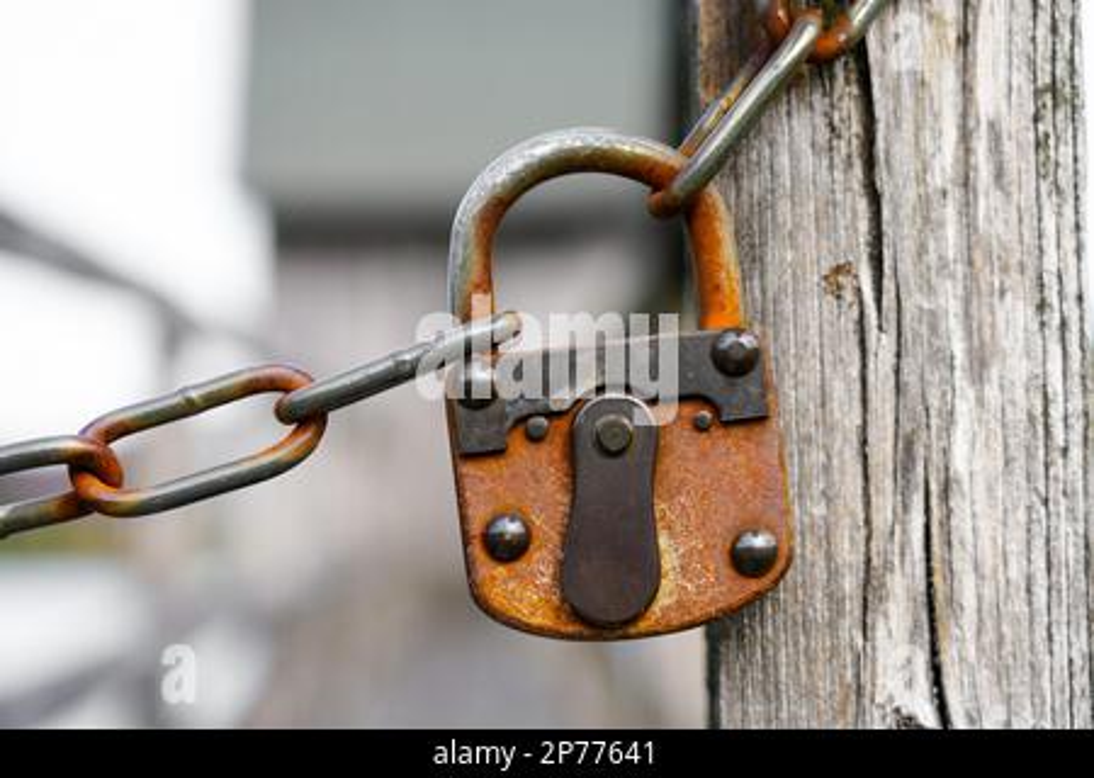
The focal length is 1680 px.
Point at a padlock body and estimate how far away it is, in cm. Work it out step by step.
Location: (684, 506)
Edge pixels: (463, 538), (786, 497)
Apparent size = √((786 - 463)² + (538 - 497)²) = 326 px
Physical size ≈ 5.0 cm
Distance = focal length · physical size / apparent size = 1680 · 5.0 / 326 = 25.8 cm
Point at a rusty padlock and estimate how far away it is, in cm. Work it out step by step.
Location: (623, 450)
Edge pixels: (584, 130), (643, 635)
Apparent size = √((643 - 584)² + (635 - 130)²) = 508 px
Physical size ≈ 7.8 cm
Distance = focal length · physical size / apparent size = 1680 · 7.8 / 508 = 25.8 cm
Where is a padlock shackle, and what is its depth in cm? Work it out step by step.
Location: (589, 159)
Edge pixels: (460, 205), (730, 229)
Apparent size = √((730 - 460)² + (229 - 205)²) = 271 px
Physical size ≈ 4.1 cm
Distance = focal length · physical size / apparent size = 1680 · 4.1 / 271 = 25.4 cm
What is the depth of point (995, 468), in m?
0.267
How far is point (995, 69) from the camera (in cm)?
26.7
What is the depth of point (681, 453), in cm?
25.8
